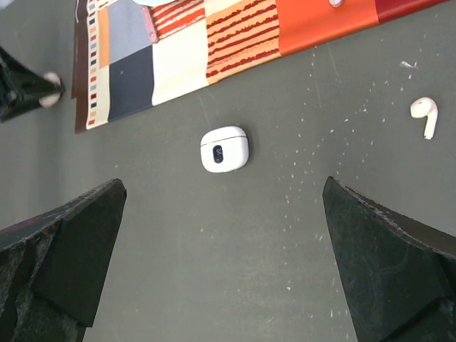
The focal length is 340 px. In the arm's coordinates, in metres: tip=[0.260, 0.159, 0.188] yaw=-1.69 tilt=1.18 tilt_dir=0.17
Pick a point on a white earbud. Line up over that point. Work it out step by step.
White earbud: pixel (423, 107)
Spot straight below the gripper: (340, 200)
Gap right in the picture ≈ 0.073 m
Gap up in the picture ≈ 0.067 m
Picture right, in the arm's axes = (cos(yaw), sin(yaw)) = (cos(-1.69), sin(-1.69)) = (-0.119, -0.993)
Picture up, in the arm's axes = (-sin(yaw), cos(yaw)) = (0.993, -0.119)
Move = gap right · picture right + gap up · picture up = 0.073 · (-0.119, -0.993) + 0.067 · (0.993, -0.119) = (0.058, -0.080) m
New position = tip + move = (0.260, 0.159) + (0.058, -0.080) = (0.318, 0.079) m
Length of the move = √(0.058² + (-0.080)²) = 0.099 m
Lined up before moving (within 0.02 m)? 0.099 ≥ 0.02, so no
